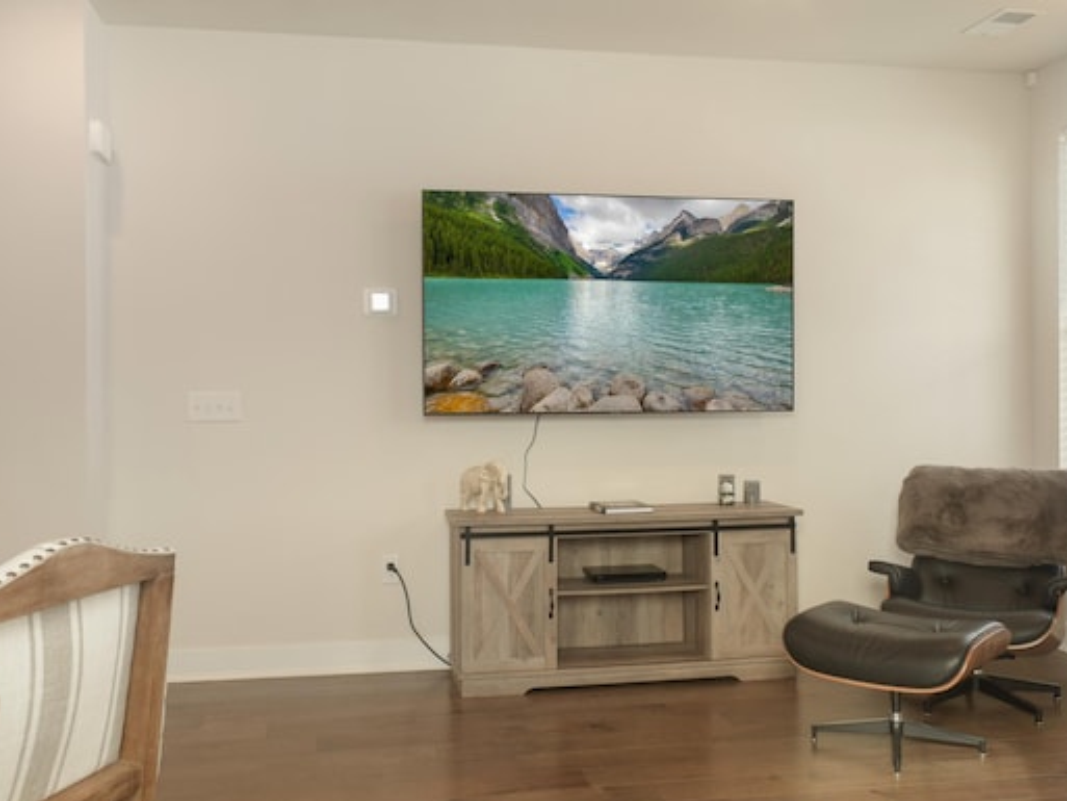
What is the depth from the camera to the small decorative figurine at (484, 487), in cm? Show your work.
Opposite edges: (459, 487), (510, 487)
Actual size across the view ~ 21.6 cm
Size in pixels = 510 - 459 = 51 px
Focal length ~ 970 px
Depth = focal length * actual size / size in pixels = 970 * 21.6 / 51 = 410.8 cm
